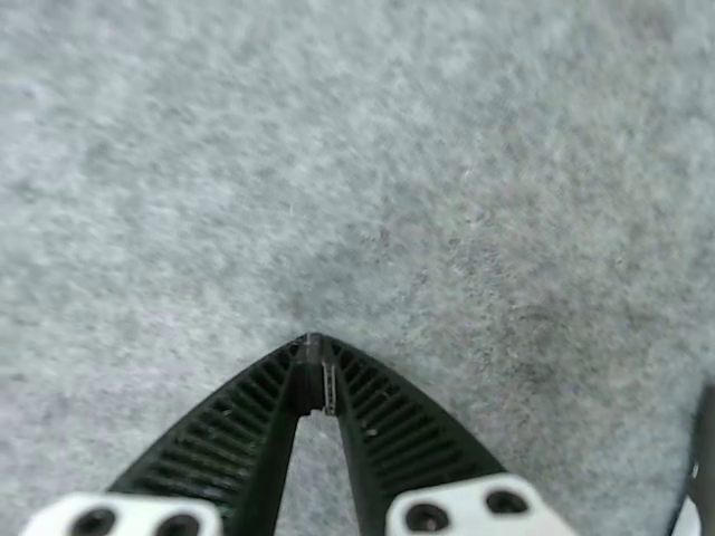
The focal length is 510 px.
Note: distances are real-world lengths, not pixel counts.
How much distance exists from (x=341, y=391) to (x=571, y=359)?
0.060m

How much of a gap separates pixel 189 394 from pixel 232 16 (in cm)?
8.3

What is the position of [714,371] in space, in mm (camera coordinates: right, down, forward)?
(93, 27, 128)

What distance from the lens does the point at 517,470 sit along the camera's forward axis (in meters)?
0.132

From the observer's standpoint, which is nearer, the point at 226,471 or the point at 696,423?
the point at 226,471

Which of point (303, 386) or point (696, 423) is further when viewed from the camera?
point (696, 423)

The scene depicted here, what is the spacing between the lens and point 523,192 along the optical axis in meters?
0.113

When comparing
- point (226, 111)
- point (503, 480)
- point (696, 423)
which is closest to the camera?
point (503, 480)

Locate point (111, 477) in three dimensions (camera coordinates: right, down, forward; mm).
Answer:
(-57, 52, 125)

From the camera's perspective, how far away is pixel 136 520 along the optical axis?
70 millimetres

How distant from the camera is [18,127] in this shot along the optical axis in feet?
0.337

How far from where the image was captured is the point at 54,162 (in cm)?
10.5

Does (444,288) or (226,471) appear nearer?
(226,471)

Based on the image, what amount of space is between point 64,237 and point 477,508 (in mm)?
96

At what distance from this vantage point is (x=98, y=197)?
0.107 m

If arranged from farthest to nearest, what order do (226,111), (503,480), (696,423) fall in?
(696,423)
(226,111)
(503,480)

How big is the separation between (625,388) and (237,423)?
0.096m

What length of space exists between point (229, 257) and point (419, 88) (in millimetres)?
54

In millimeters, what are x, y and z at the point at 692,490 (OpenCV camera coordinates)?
(94, 62, 137)

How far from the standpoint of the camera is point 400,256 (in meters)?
0.115

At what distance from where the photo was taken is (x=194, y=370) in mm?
119

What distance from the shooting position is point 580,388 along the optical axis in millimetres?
127

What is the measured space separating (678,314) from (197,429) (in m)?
0.113
